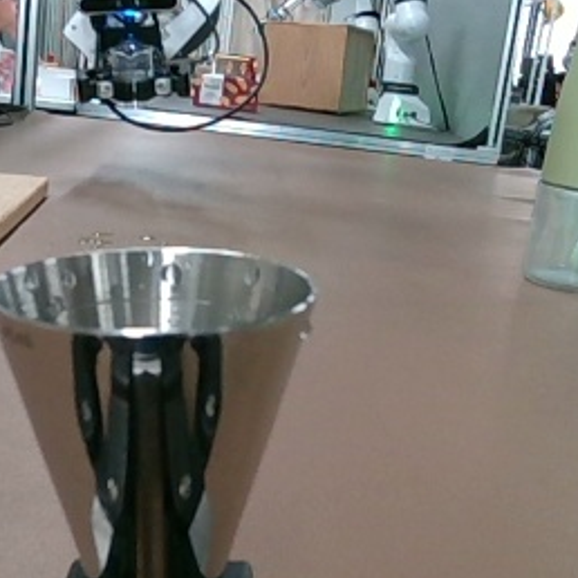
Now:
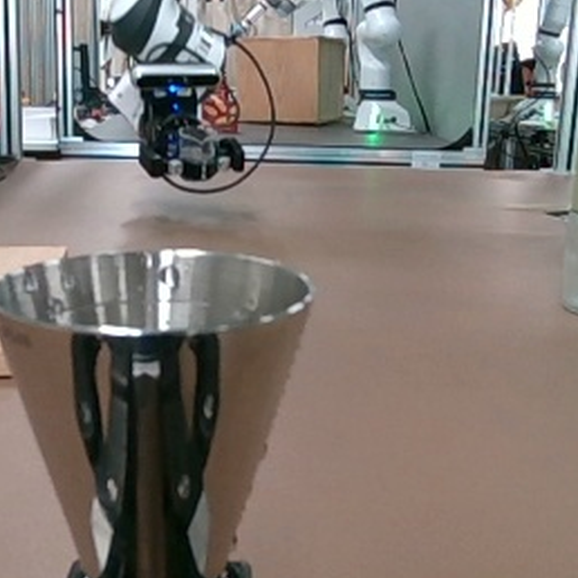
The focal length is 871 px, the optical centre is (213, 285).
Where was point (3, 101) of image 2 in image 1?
[20, 51]
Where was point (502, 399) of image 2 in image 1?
[433, 339]
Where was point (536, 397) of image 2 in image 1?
[467, 341]
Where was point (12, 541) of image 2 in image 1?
out of view
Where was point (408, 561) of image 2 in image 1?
[290, 447]
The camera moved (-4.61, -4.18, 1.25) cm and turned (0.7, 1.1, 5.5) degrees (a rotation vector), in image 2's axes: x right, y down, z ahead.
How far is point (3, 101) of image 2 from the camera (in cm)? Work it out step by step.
Same point in image 1: (20, 51)
Lens distortion: small
Without the rotation = (20, 51) rotated by (-0.7, -1.1, -5.5) degrees = (-18, 82)
Shift in x = -18 - 3 = -21 px
Pixels from centre = -18 - 213 = -231 px
Depth = (focal length * move right - pixels from centre * move ahead) / shift = (871 * (-4.61) - (-231) * 1.25) / (-21) = (-4015.31 - (-288.75)) / (-21) = -3726.56 / (-21) = 177.5 cm
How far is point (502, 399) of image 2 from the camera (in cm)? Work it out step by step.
Same point in image 1: (433, 339)
Lens distortion: small
Without the rotation = (433, 339) rotated by (-0.7, -1.1, -5.5) degrees = (420, 329)
Shift in x = 420 - 502 = -82 px
Pixels from centre = 420 - 213 = 207 px
Depth = (focal length * move right - pixels from centre * move ahead) / shift = (871 * (-4.61) - 207 * 1.25) / (-82) = (-4015.31 - 258.75) / (-82) = -4274.06 / (-82) = 52.1 cm
